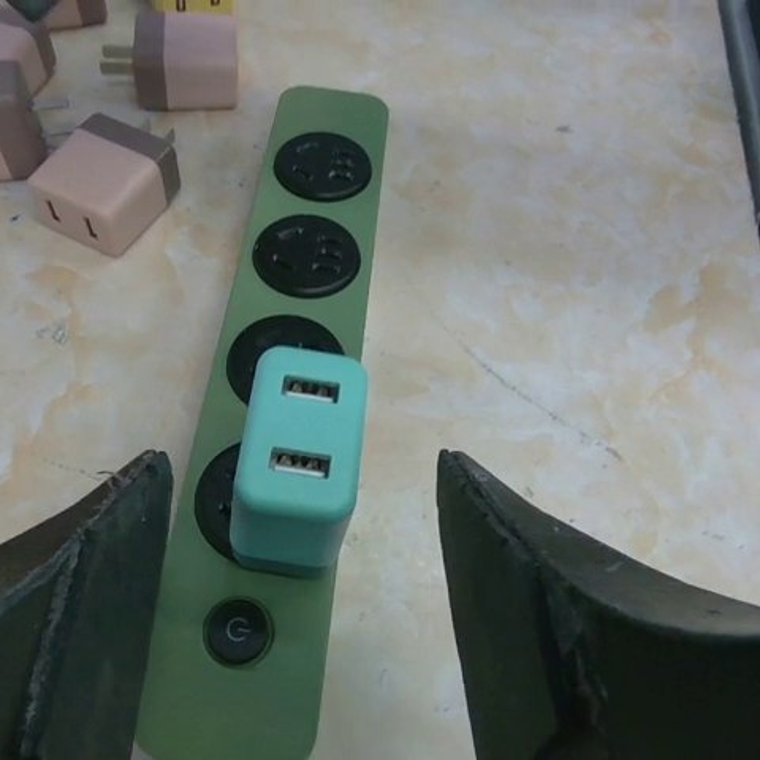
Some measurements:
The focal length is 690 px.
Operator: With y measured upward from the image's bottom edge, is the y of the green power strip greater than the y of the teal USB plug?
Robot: no
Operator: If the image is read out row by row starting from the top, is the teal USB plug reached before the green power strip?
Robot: yes
